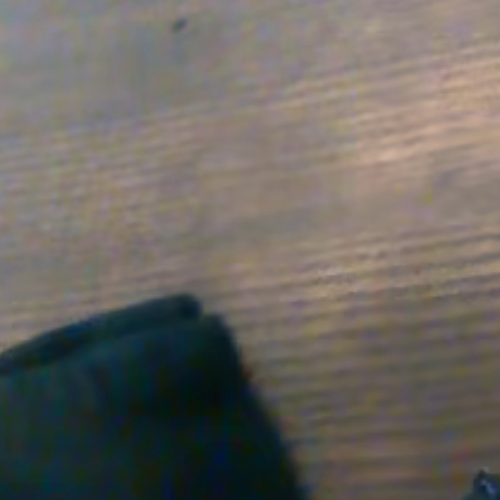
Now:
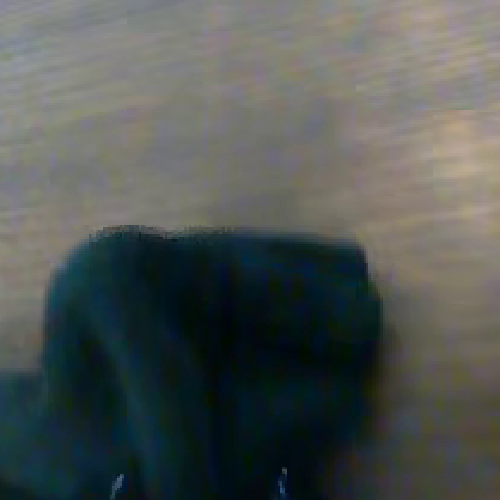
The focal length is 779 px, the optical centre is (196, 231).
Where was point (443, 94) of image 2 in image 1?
[234, 235]
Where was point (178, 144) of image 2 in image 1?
[13, 265]
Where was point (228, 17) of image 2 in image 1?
[65, 153]
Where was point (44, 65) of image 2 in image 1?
out of view
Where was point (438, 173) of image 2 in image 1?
[225, 304]
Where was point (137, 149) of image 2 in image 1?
out of view
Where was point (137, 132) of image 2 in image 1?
out of view
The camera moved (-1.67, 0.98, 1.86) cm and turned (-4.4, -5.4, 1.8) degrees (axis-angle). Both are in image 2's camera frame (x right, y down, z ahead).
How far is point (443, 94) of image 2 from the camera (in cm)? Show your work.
In image 1: (234, 235)
Lens distortion: small
Without the rotation = (234, 235) rotated by (4.4, 5.4, -1.8) degrees = (308, 172)
Parallax in x = 308 - 443 = -135 px
Pixels from centre = 308 - 196 = 112 px
Depth = (focal length · move right - pixels from centre · move ahead) / parallax = (779 · (-1.67) - 112 · 1.86) / (-135) = (-1300.93 - 208.32) / (-135) = -1509.25 / (-135) = 11.2 cm
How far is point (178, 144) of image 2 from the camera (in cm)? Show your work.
In image 1: (13, 265)
Lens distortion: small
Without the rotation = (13, 265) rotated by (4.4, 5.4, -1.8) degrees = (89, 210)
Parallax in x = 89 - 178 = -89 px
Pixels from centre = 89 - 196 = -107 px
Depth = (focal length · move right - pixels from centre · move ahead) / parallax = (779 · (-1.67) - (-107) · 1.86) / (-89) = (-1300.93 - (-199.02)) / (-89) = -1101.91 / (-89) = 12.4 cm
